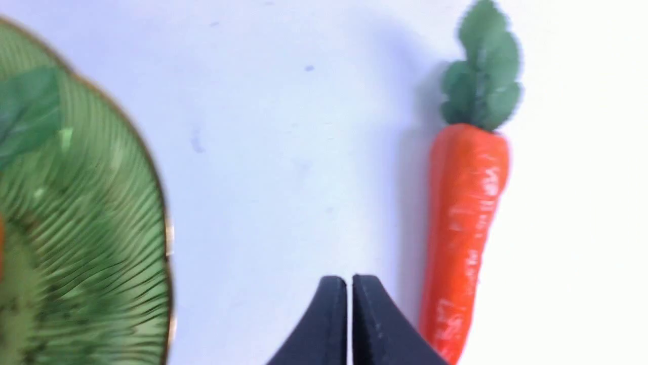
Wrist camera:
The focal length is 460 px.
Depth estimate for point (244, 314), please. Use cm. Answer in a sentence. Point (244, 314) sits 22.3 centimeters from the camera.
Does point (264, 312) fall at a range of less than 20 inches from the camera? Yes.
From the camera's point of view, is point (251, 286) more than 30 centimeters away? No.
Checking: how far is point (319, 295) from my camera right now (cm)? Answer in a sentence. Point (319, 295) is at a depth of 10.3 centimeters.
